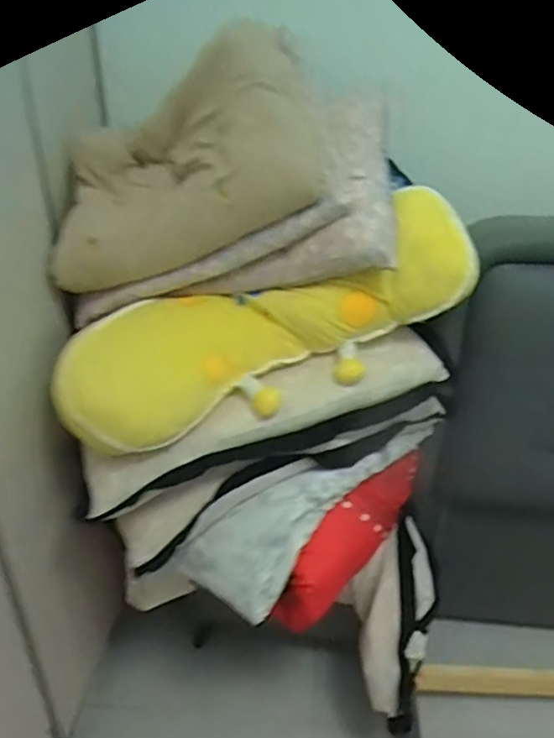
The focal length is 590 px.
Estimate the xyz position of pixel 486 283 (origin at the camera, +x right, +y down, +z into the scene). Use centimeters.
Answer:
(36.8, -15.0, 104.1)

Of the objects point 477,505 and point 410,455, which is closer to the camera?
point 410,455

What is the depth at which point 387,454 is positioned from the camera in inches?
44.44

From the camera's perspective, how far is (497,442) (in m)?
1.26

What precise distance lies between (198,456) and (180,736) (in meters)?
0.90

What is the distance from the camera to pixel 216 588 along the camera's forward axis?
1004 millimetres

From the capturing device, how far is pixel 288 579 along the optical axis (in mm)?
1009

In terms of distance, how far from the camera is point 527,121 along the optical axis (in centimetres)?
173.0

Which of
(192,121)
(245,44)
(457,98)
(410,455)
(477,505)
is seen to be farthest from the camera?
(457,98)

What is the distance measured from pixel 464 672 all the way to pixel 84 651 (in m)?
0.86

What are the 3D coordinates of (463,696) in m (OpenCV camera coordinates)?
(0.435, 0.763, 1.381)

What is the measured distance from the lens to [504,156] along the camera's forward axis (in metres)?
1.74

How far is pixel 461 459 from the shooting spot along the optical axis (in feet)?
4.22

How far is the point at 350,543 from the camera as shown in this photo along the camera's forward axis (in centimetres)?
108.3

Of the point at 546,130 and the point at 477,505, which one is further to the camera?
the point at 546,130

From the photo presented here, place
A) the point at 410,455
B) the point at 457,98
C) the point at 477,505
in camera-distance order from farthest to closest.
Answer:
the point at 457,98 → the point at 477,505 → the point at 410,455

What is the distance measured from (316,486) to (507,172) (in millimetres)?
1228

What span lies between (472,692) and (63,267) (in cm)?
128.9

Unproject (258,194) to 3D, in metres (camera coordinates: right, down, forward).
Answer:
(-0.029, -0.277, 0.939)

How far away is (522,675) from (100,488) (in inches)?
42.35

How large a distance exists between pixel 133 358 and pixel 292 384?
0.884ft

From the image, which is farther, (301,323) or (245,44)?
(301,323)

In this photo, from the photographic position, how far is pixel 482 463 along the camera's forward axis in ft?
4.28
